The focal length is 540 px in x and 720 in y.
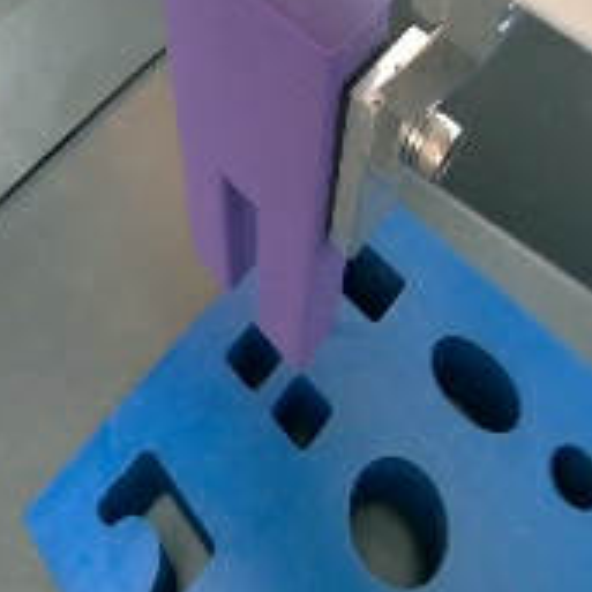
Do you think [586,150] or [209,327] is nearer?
[209,327]

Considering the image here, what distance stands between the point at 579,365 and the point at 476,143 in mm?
133

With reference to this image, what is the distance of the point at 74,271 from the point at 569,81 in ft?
1.050

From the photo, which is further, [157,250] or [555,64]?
[157,250]

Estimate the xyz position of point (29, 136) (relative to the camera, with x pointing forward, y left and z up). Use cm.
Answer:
(38.9, 20.3, 9.1)

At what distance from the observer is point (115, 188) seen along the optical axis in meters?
0.389

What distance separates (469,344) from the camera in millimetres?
286

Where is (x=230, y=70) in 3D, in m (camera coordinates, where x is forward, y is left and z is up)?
(0.121, 0.015, 0.039)

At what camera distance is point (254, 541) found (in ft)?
0.789

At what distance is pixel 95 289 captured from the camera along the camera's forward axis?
351mm

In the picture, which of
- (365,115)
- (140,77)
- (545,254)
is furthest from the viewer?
(140,77)

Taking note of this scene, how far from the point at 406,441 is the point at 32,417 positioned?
0.704 ft

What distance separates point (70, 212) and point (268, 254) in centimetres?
27.4

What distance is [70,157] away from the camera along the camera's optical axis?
1.316 ft

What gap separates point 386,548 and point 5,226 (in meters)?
0.301

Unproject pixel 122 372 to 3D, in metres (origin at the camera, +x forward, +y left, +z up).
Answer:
(0.327, 0.106, -0.035)

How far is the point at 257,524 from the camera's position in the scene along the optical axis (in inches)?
9.59

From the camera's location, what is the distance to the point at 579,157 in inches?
12.92

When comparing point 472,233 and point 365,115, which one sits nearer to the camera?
point 365,115

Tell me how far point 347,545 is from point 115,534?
10.2 cm

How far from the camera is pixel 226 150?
0.461 ft

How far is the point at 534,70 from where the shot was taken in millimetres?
323

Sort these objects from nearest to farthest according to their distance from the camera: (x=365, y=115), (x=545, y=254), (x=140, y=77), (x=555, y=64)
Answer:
(x=365, y=115) → (x=555, y=64) → (x=545, y=254) → (x=140, y=77)
